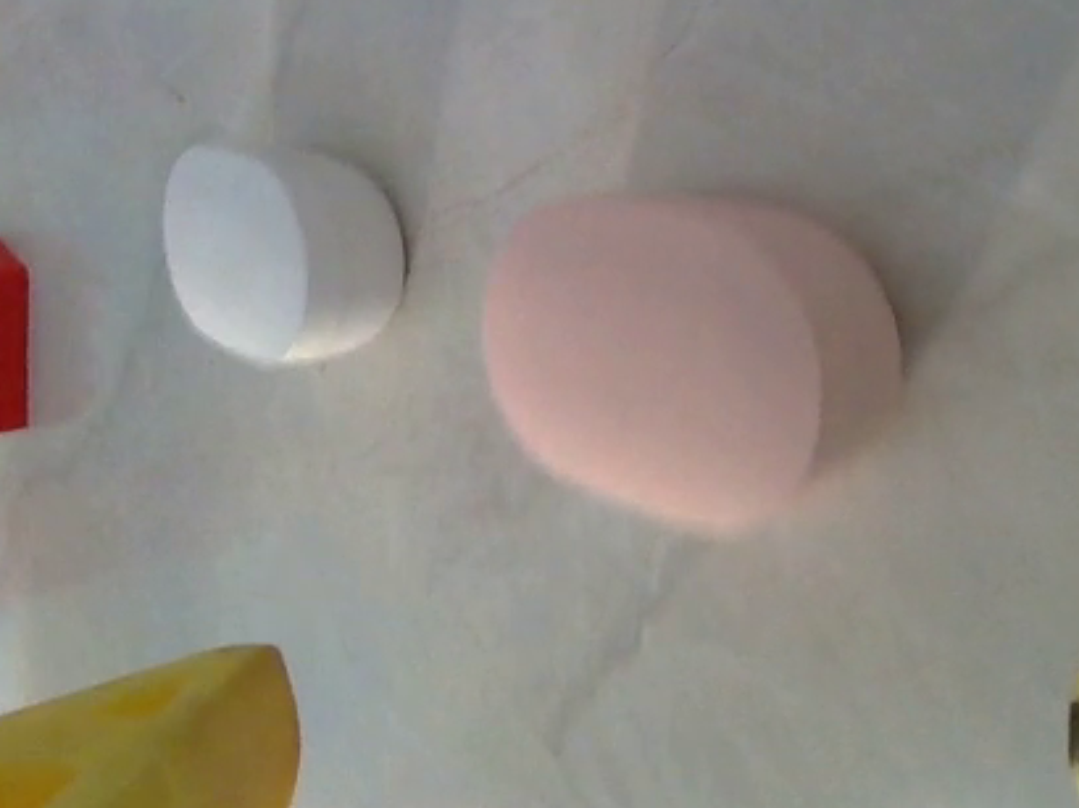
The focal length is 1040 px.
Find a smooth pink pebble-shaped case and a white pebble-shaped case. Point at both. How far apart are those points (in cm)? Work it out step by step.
Smooth pink pebble-shaped case: pixel (677, 353), depth ≈ 12.8 cm
White pebble-shaped case: pixel (282, 253), depth ≈ 18.8 cm
Gap across the image ≈ 7.3 cm
Depth gap = 18.8 − 12.8 = 6.0 cm
Distance = √(gap across the image² + depth gap²) = √(7.3² + 6.0²) = 9.4 cm
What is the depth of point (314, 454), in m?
0.239
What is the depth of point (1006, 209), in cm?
12.4
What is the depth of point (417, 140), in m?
0.199
